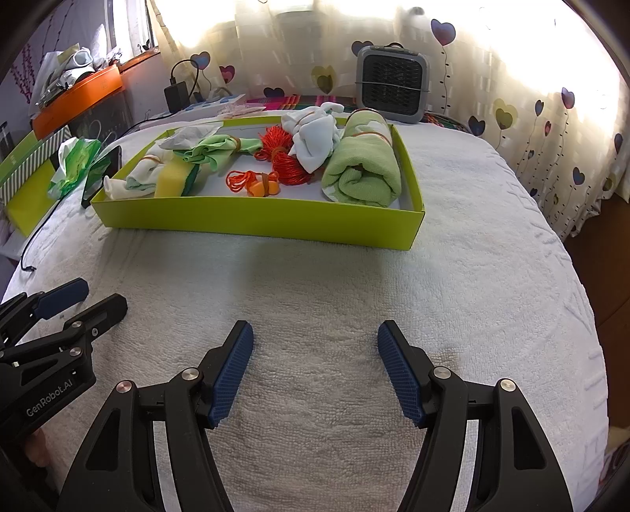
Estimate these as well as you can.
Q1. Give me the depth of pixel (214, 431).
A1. The camera is 3.4 in from pixel (214, 431).

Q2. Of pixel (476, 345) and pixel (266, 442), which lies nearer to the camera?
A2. It's pixel (266, 442).

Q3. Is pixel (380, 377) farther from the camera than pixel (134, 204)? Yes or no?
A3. no

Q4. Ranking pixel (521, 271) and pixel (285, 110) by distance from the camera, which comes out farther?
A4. Looks like pixel (285, 110).

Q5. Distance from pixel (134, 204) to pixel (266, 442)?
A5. It's about 7.0 in.

